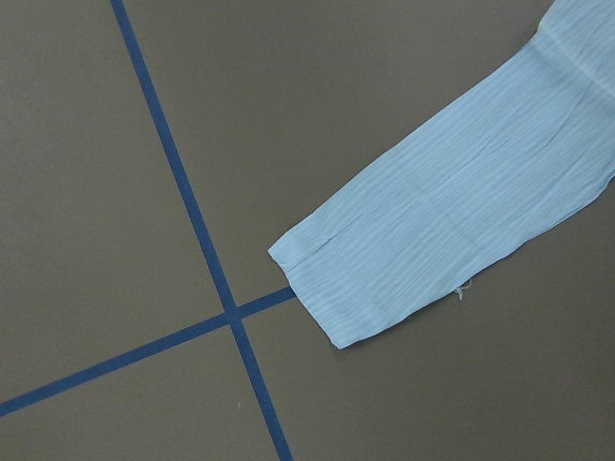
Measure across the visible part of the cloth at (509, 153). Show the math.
Real size ≈ 13.1 cm
Opposite edges: (459, 98), (566, 217)
Size in the image = sqrt((566 - 459)^2 + (217 - 98)^2) = 160 px
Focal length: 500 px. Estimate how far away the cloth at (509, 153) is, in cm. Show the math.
Distance from the camera = focal length * real size / size in the image = 500 * 13.1 / 160 = 40.9 cm
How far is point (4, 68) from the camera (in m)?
0.433
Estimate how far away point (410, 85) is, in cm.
42.2
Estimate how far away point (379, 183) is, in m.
0.413
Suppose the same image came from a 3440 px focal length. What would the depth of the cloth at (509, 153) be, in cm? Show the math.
Distance from the camera = focal length * real size / size in the image = 3440 * 13.1 / 160 = 281.6 cm
